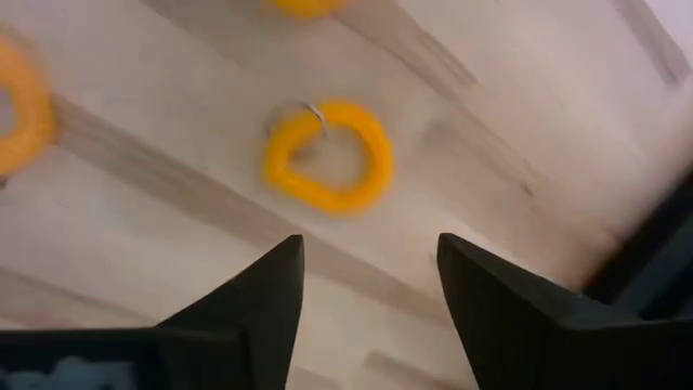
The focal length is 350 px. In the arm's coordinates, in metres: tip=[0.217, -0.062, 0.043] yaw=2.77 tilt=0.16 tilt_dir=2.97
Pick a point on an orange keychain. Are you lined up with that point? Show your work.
Orange keychain: pixel (29, 137)
Going straight down, the gripper lands at: (348, 194)
Gap right in the picture ≈ -0.121 m
Gap up in the picture ≈ 0.030 m
Picture right, in the arm's axes = (cos(yaw), sin(yaw)) = (cos(2.77), sin(2.77)) = (-0.932, 0.363)
Picture up, in the arm's axes = (-sin(yaw), cos(yaw)) = (-0.363, -0.932)
Move = gap right * picture right + gap up * picture up = -0.121 * (-0.932, 0.363) + 0.030 * (-0.363, -0.932) = (0.102, -0.072) m
Goal = tip + move = (0.217, -0.062) + (0.102, -0.072) = (0.319, -0.134) m
Distance to move = sqrt(0.102^2 + (-0.072)^2) = 0.125 m
Lined up (within 0.02 m)? 0.125 >= 0.02, so no
